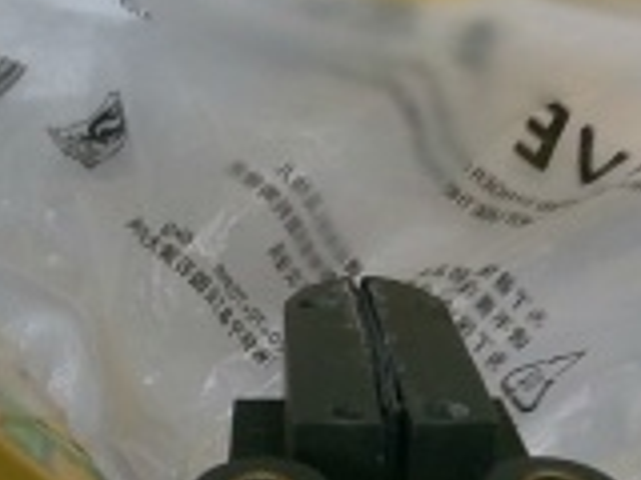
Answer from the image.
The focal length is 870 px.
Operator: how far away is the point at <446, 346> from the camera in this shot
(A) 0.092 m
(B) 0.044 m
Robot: (A) 0.092 m
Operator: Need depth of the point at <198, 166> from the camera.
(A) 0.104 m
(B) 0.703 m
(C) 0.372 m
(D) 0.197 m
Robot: (D) 0.197 m
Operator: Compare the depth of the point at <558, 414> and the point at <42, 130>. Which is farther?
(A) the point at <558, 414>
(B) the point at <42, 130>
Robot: (B) the point at <42, 130>
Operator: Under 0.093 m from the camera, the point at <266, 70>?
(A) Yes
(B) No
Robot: (B) No
